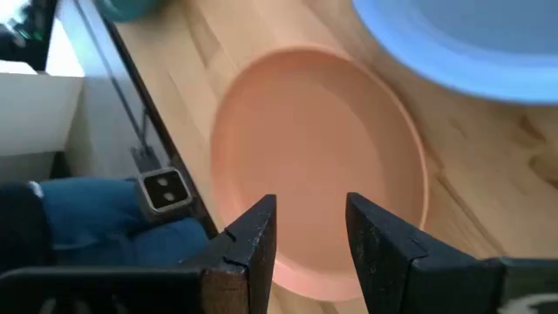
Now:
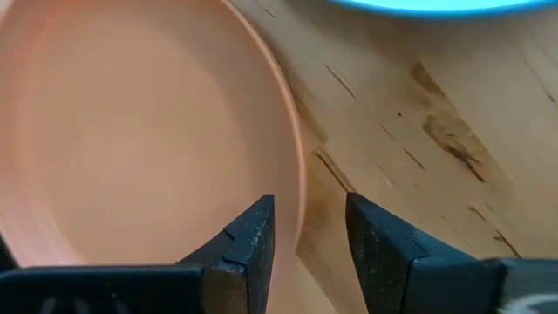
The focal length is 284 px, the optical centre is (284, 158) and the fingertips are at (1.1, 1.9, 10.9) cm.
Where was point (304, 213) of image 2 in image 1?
[424, 219]
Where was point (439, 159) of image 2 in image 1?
[541, 188]
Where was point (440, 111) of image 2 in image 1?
[543, 152]
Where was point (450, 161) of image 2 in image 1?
[551, 191]
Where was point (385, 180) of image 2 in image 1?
[492, 201]
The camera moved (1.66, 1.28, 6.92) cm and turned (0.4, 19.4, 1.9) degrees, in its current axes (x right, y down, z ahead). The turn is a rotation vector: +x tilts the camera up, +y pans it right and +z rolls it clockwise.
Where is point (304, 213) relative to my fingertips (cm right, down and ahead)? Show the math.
Match in image 1: (424, 219)
Lens distortion: small, but the point shifts too little to triangulate reliably
Depth by eye ≈ 12.8 cm
Right of the camera = (x − centre x) × depth / focal length = (304 − 284) × 12.8 / 284 = 0.9 cm
Down from the camera = (y − centre y) × depth / focal length = (213 − 158) × 12.8 / 284 = 2.5 cm
Offset = (right, down, depth) − fingertips = (0.9, 2.5, 12.8) − (1.1, 1.9, 10.9) = (-0.2, 0.6, 1.9) cm
Between the fingers? no
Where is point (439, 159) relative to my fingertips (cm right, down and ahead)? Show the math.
Match in image 1: (541, 188)
Lens distortion: small
With the camera's turn undone = (541, 188) rotated by (-0.4, -19.4, -1.9) degrees = (404, 178)
Shift in x = 404 − 439 = -35 px
Pixels from centre = 404 − 284 = 120 px
Depth = (focal length × move right − pixels from centre × move ahead) / shift = (284 × 1.66 − 120 × 6.92) / (-35) = (471.44 − 830.4) / (-35) = -358.96 / (-35) = 10.3 cm
Right of the camera = (x − centre x) × depth / focal length = (439 − 284) × 10.3 / 284 = 5.6 cm
Down from the camera = (y − centre y) × depth / focal length = (159 − 158) × 10.3 / 284 = 0.0 cm
Offset = (right, down, depth) − fingertips = (5.6, 0.0, 10.3) − (1.1, 1.9, 10.9) = (4.5, -1.9, -0.6) cm
Between the fingers? no
